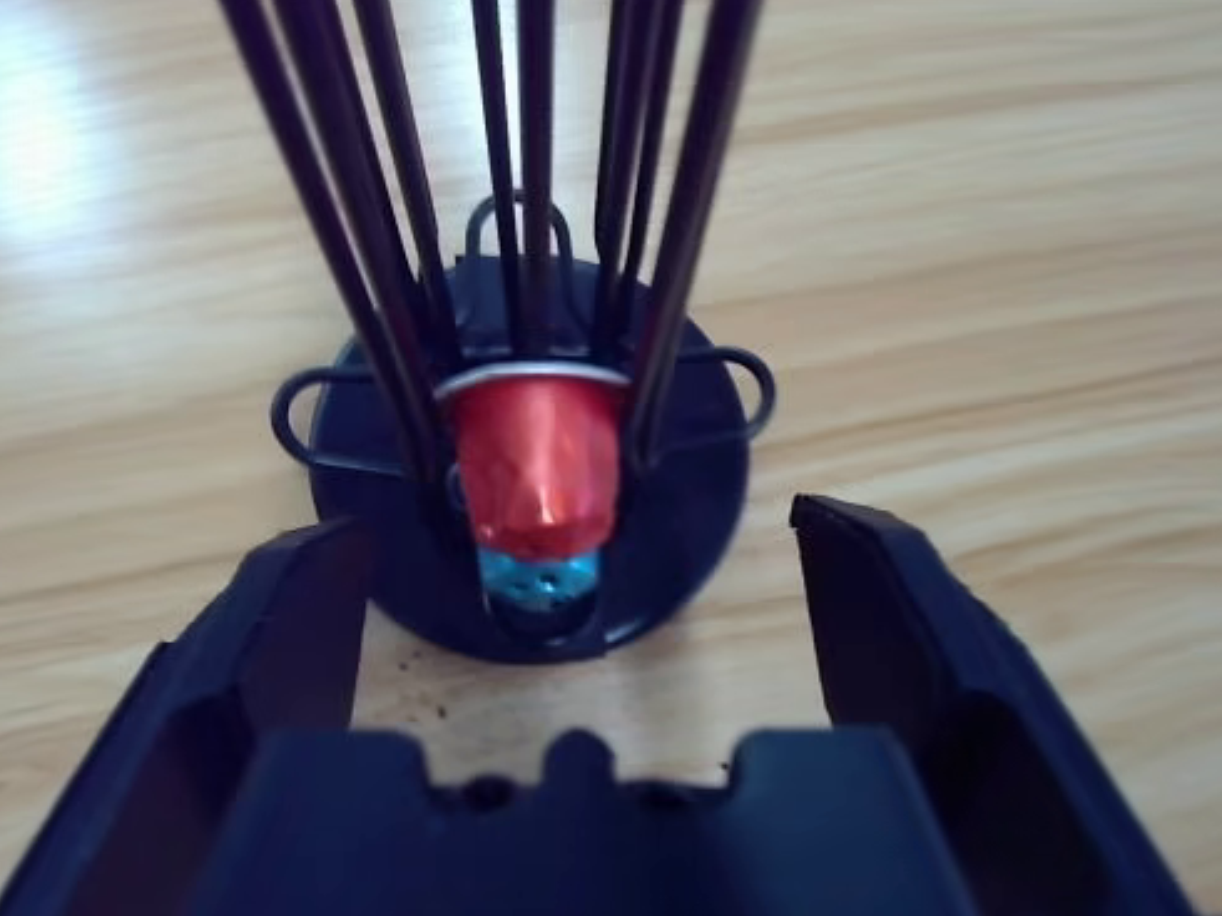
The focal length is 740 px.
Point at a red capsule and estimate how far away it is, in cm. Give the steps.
Location: (533, 459)
Edges: (532, 364), (532, 558)
Apparent span = 558 - 364 = 194 px
Physical span ≈ 3.2 cm
Distance = focal length × physical span / apparent span = 740 × 3.2 / 194 = 12.2 cm
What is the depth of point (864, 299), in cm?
21.1
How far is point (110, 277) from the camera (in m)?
0.202
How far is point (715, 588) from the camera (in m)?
0.186
